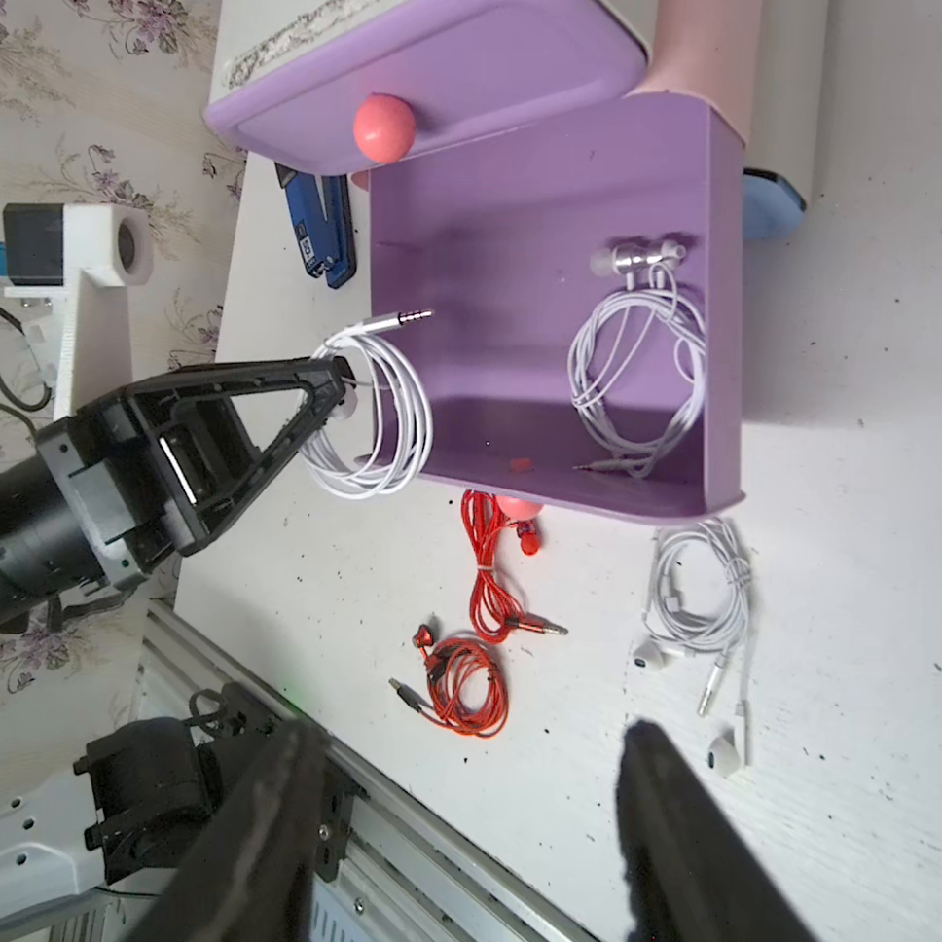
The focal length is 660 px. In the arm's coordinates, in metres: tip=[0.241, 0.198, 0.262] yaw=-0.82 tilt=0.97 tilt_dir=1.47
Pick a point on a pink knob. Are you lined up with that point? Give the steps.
Pink knob: pixel (381, 126)
Spot straight below the gripper: (875, 613)
Offset right in the image ≈ -0.099 m
Offset up in the image ≈ 0.165 m
Image right, in the arm's axes = (cos(yaw), sin(yaw)) = (cos(-0.82), sin(-0.82)) = (0.682, -0.731)
Image up, in the arm's axes = (-sin(yaw), cos(yaw)) = (0.731, 0.682)
Move = offset right × image right + offset up × image up = -0.099 × (0.682, -0.731) + 0.165 × (0.731, 0.682) = (0.053, 0.185) m
New position = tip + move = (0.241, 0.198) + (0.053, 0.185) = (0.294, 0.383) m
Length of the move = √(0.053² + 0.185²) = 0.192 m
Lined up (within 0.02 m)? 0.192 ≥ 0.02, so no
